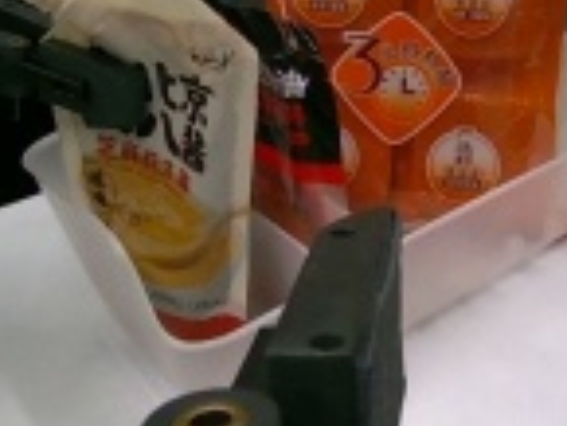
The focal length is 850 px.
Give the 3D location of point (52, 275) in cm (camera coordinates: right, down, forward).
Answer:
(-11.7, 3.3, 48.2)

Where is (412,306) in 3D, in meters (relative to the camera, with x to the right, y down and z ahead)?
(0.056, 0.040, 0.363)

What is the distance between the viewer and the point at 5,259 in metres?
0.507

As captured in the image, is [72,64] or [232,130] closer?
[232,130]

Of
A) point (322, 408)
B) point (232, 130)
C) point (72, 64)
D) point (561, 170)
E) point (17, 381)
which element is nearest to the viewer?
point (322, 408)

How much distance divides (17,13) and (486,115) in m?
0.201

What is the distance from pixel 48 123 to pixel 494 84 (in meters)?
1.063

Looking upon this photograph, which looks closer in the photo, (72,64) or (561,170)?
(72,64)

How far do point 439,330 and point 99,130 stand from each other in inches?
6.34

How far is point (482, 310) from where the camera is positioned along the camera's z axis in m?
0.374

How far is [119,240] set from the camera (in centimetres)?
34.3

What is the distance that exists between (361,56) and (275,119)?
0.083 meters

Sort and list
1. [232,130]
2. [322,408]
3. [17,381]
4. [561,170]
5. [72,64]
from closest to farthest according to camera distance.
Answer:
1. [322,408]
2. [232,130]
3. [72,64]
4. [561,170]
5. [17,381]

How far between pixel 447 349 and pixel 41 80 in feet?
0.620

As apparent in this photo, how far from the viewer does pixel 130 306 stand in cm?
35.5

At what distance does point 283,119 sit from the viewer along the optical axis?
13.11 inches

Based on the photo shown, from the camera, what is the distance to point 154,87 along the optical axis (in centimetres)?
31.2

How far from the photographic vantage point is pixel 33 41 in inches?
13.85

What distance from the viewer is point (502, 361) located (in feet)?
1.119

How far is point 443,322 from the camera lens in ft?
1.225

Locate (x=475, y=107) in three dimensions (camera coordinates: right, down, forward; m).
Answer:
(0.091, -0.050, 0.393)

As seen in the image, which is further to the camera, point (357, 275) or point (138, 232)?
point (138, 232)

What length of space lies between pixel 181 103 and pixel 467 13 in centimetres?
15.2
